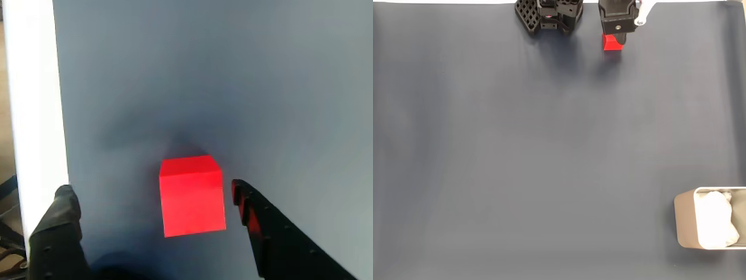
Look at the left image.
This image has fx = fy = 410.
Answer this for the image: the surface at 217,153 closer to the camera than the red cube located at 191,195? Nope
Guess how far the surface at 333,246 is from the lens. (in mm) Around 217 mm
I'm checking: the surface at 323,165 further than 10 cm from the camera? Yep
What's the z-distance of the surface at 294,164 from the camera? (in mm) Around 204 mm
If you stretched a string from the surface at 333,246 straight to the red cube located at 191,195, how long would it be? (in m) Around 0.11 m
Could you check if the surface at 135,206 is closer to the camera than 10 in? Yep
